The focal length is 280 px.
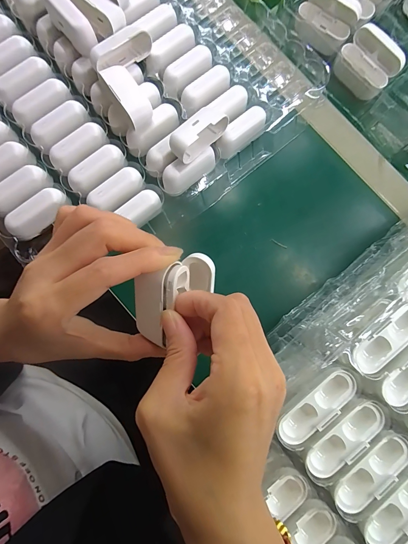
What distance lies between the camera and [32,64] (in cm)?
29.4

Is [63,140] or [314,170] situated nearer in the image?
[63,140]

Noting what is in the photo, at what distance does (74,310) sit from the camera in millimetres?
163

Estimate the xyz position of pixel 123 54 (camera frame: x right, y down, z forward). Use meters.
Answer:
(-0.083, -0.223, 0.292)

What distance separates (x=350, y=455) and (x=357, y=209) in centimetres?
29.1

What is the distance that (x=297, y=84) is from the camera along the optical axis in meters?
0.335

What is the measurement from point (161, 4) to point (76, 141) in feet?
0.597

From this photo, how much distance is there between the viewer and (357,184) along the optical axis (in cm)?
36.0

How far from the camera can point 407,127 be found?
1.124 ft

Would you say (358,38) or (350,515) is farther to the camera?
(358,38)

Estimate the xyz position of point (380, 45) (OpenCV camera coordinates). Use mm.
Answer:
(196, -251, 315)

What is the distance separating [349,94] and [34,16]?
0.362 meters

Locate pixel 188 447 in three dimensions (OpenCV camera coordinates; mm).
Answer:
(-7, 80, 127)

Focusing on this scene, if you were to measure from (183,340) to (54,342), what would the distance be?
0.083 m

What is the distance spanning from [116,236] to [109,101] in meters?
0.207

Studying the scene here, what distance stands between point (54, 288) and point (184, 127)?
20.2 cm

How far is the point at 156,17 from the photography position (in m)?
0.311

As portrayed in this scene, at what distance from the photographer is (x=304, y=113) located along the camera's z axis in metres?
0.326

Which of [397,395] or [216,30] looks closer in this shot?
[397,395]

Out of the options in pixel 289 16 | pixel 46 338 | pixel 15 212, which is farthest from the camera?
pixel 289 16

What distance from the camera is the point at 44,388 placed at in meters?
0.349

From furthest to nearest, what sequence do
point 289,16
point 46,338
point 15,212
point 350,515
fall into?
point 289,16, point 15,212, point 350,515, point 46,338

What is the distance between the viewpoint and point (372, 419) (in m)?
0.206
